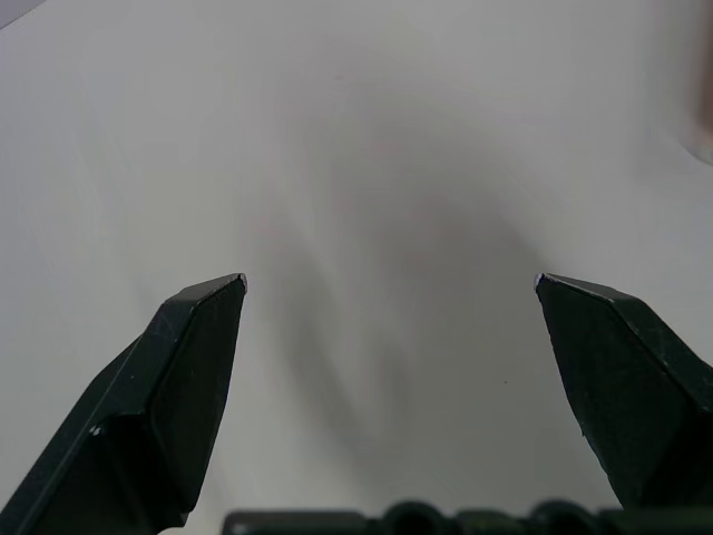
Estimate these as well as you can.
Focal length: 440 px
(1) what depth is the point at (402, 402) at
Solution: 13.5 centimetres
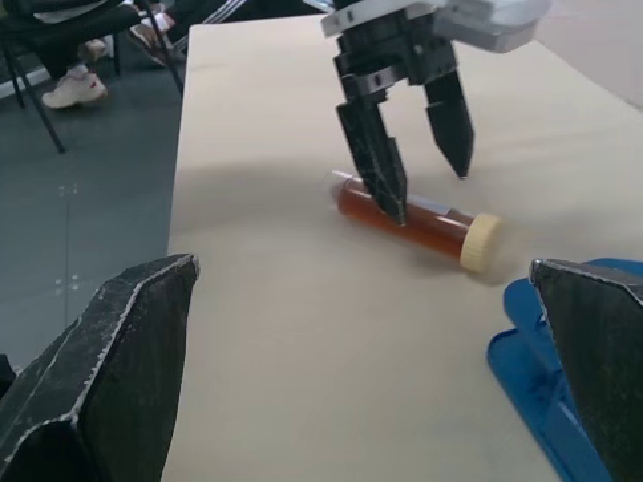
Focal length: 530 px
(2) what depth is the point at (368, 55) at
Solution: 27.1 centimetres
